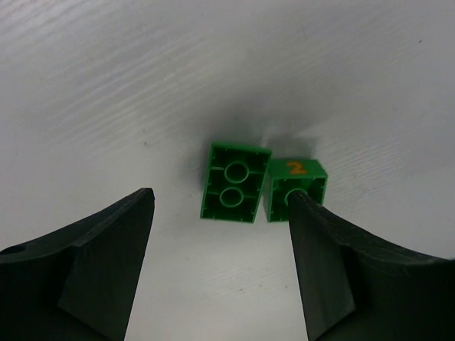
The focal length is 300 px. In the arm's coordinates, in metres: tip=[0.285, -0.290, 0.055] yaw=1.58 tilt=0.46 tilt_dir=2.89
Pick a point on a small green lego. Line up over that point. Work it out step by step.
Small green lego: at (237, 168)
Where the gripper would land: (216, 184)
Gap right in the picture ≈ 0.011 m
Gap up in the picture ≈ 0.007 m
Picture right, in the arm's axes = (cos(yaw), sin(yaw)) = (cos(1.58), sin(1.58)) = (-0.009, 1.000)
Picture up, in the arm's axes = (-sin(yaw), cos(yaw)) = (-1.000, -0.009)
Move = gap right × picture right + gap up × picture up = 0.011 × (-0.009, 1.000) + 0.007 × (-1.000, -0.009) = (-0.007, 0.011) m
Goal = tip + move = (0.285, -0.290) + (-0.007, 0.011) = (0.278, -0.279) m
Length of the move = √((-0.007)² + 0.011²) = 0.013 m
Lined up to begin with (within 0.02 m)? 0.013 < 0.02, so yes
